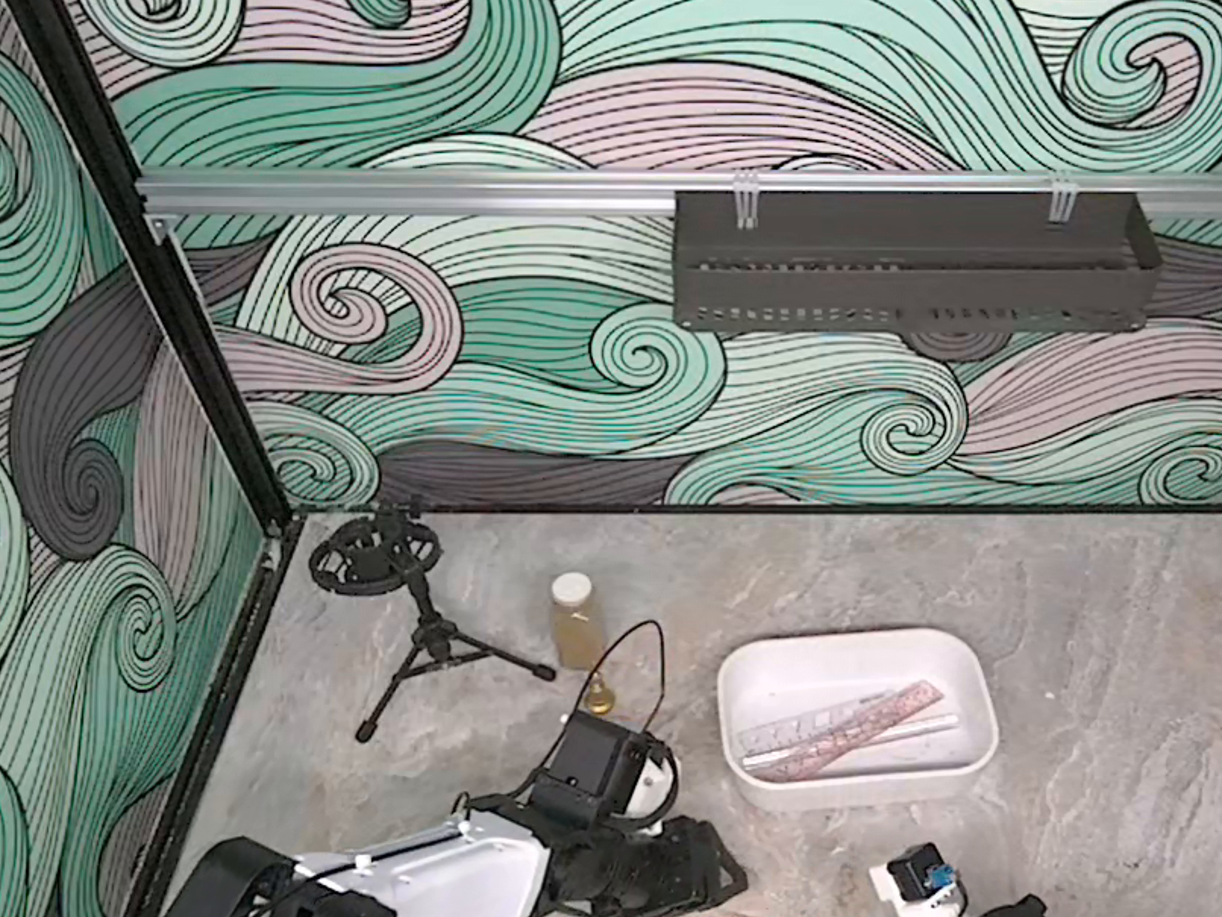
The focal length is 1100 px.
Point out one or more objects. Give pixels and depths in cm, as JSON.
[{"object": "white storage box", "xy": [807, 714], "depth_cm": 105.8}, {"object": "wide red ruler", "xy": [805, 758], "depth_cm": 101.7}, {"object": "short clear ruler", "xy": [789, 725], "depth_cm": 105.4}, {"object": "small black tripod", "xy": [378, 553], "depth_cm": 87.5}, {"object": "amber bottle white cap", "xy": [578, 619], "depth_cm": 104.3}]
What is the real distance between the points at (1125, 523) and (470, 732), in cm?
74.3
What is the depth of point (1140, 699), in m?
1.074
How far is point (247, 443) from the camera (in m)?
1.177
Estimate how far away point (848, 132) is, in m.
0.950
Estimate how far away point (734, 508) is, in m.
1.258
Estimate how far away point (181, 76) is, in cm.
91.2
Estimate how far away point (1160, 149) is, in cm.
96.2
